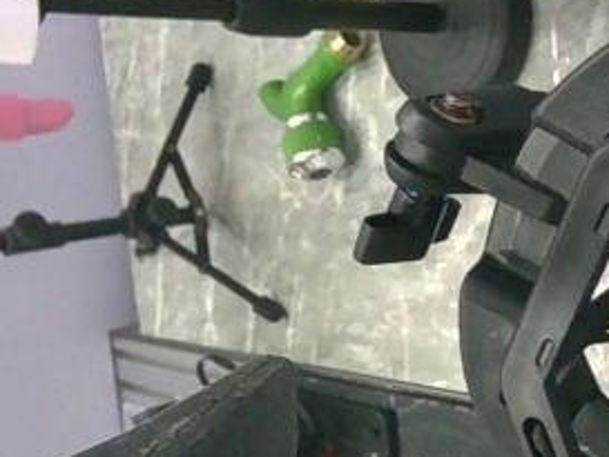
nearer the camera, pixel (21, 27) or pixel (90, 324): pixel (21, 27)
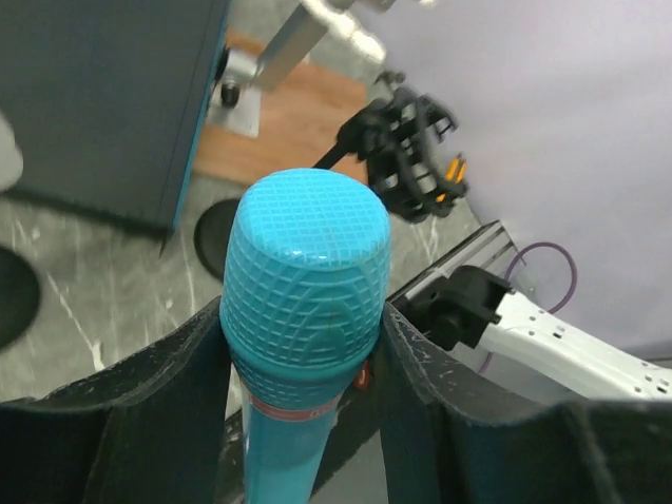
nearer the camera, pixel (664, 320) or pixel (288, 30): pixel (288, 30)
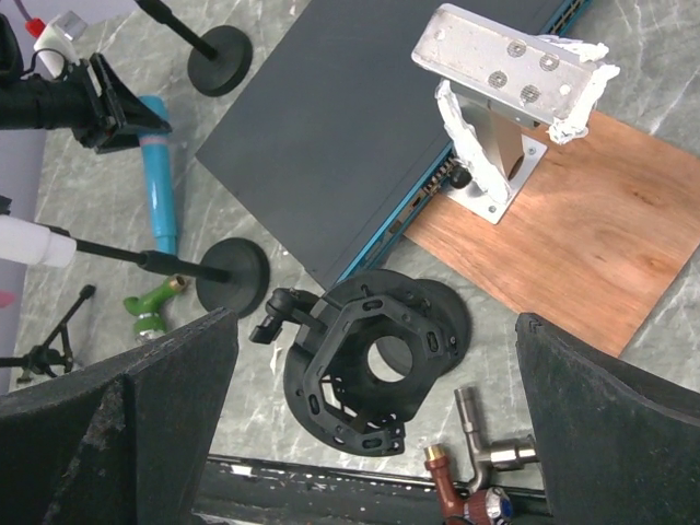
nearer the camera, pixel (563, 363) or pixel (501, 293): pixel (563, 363)
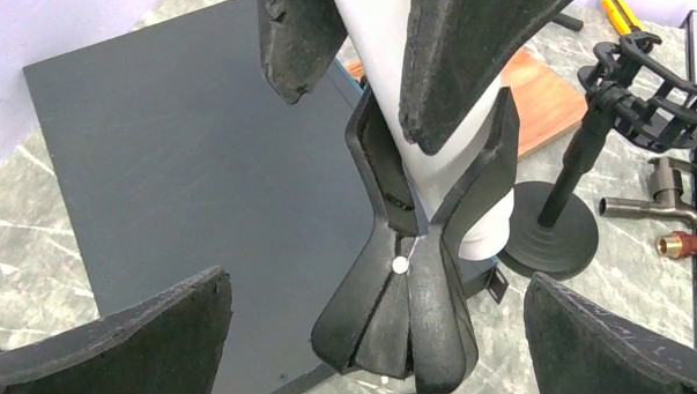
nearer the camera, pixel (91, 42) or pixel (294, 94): pixel (294, 94)
